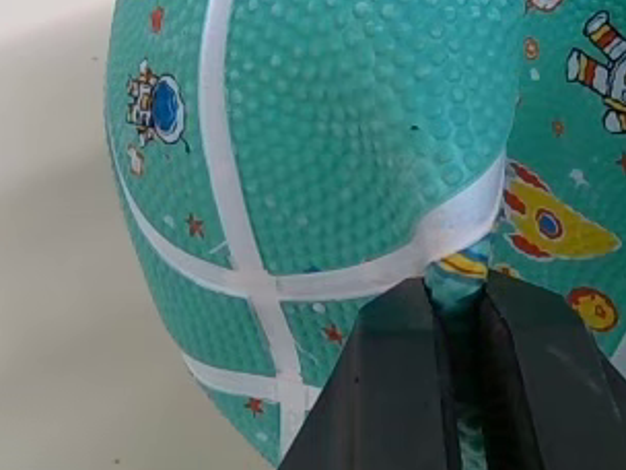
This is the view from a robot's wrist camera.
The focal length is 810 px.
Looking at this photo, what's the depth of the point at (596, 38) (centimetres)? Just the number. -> 16.0
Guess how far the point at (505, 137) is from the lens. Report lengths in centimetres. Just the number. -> 9.5
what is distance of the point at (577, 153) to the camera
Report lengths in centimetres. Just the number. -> 16.5
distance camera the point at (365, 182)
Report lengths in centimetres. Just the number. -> 9.6
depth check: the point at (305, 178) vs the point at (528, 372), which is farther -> point at (305, 178)
